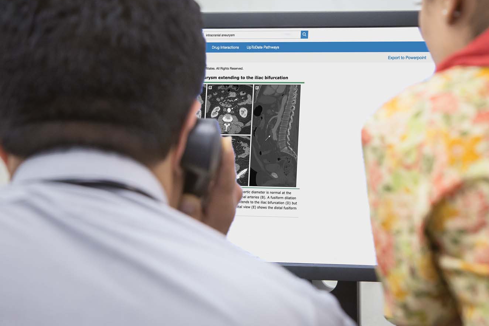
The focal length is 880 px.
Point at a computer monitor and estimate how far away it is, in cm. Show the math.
Location: (305, 127)
Edge pixels: (299, 275), (313, 14)
Size in pixels = sqrt((313 - 299)^2 + (275 - 14)^2) = 261 px
Actual size: about 35.0 cm
Distance = focal length * actual size / size in pixels = 880 * 35.0 / 261 = 118.0 cm
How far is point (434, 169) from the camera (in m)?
0.847
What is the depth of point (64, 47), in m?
0.789
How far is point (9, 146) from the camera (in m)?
0.813
